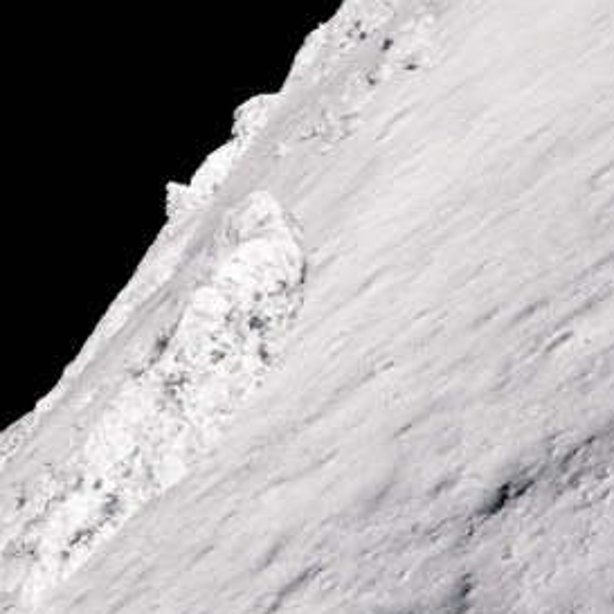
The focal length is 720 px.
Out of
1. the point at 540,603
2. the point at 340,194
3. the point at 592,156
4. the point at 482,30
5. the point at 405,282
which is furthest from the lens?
the point at 482,30

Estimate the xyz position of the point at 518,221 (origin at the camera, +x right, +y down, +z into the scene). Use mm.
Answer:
(4119, -1719, 15744)

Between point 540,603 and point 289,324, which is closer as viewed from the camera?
point 540,603

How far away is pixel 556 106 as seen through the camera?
63.5ft

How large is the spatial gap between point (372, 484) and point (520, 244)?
605 centimetres

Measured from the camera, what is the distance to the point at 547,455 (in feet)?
30.4

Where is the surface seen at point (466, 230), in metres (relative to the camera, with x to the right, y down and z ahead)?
(3.40, -1.69, 17.14)

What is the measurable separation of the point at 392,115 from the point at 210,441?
15218 mm

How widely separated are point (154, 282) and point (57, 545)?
1641 cm

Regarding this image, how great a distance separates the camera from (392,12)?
1572 inches

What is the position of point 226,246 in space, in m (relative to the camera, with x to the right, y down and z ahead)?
(-2.88, -2.02, 24.17)

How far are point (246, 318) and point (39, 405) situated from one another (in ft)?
68.0

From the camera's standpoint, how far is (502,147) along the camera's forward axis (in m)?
19.5

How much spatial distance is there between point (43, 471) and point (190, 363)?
8283 millimetres

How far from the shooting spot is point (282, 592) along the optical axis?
10.6 meters

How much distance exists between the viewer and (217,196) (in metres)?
39.4

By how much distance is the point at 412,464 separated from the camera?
11.1 m

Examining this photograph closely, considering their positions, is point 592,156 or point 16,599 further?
point 16,599

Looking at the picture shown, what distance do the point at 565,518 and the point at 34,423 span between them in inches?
1202

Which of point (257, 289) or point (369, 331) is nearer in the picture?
point (369, 331)

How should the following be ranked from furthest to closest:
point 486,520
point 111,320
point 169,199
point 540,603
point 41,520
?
point 169,199 > point 111,320 > point 41,520 > point 486,520 > point 540,603

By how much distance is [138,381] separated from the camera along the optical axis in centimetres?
1784

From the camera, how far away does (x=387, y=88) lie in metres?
29.7
